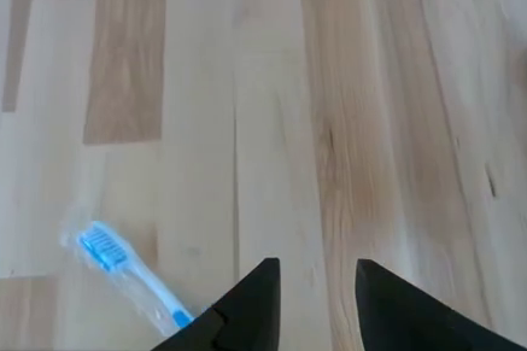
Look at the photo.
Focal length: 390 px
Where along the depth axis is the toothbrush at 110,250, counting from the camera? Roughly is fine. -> 19 centimeters
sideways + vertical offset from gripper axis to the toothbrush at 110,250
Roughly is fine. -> 9 centimeters left and 3 centimeters down
